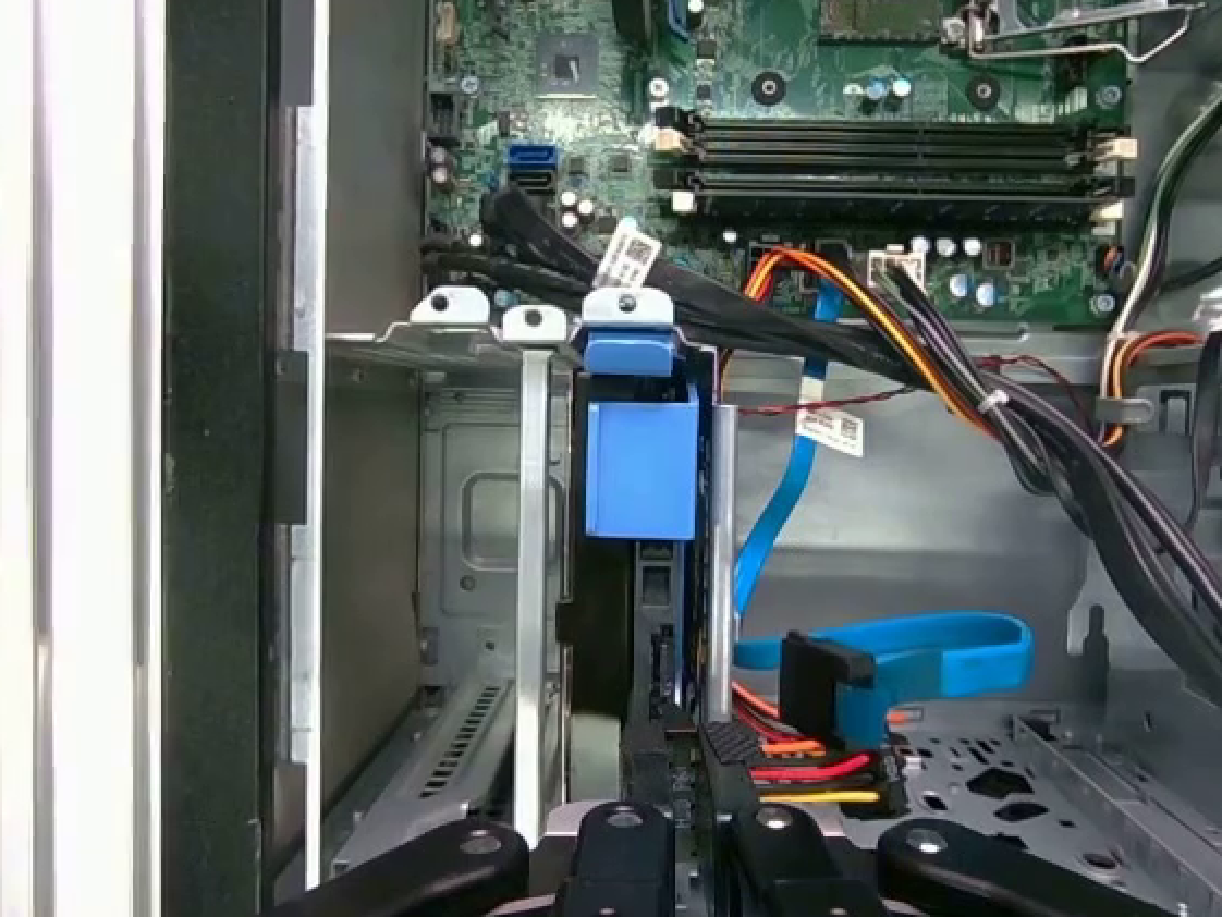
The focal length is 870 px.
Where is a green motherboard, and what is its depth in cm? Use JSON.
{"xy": [800, 9], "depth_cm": 30.4}
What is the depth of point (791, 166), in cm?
29.6
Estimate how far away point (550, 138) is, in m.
0.306
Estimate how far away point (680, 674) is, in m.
0.175
